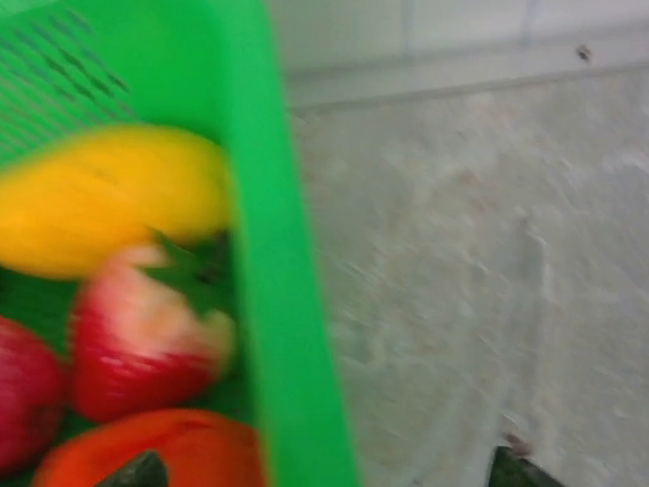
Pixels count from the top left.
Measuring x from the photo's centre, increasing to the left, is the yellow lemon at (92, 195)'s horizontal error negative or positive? Positive
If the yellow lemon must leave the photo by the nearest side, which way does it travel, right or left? Left
